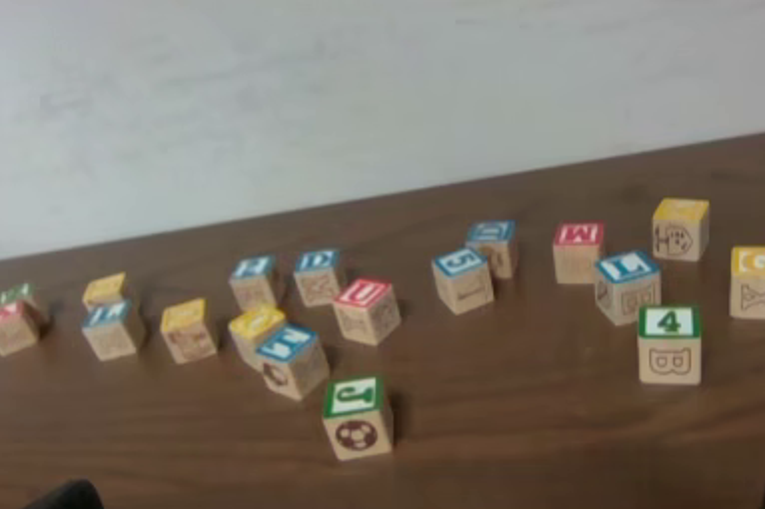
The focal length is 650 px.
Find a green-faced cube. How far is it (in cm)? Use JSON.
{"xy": [358, 412], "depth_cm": 32.6}
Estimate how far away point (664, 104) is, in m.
0.57
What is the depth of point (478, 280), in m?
0.43
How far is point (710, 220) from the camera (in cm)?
46.8
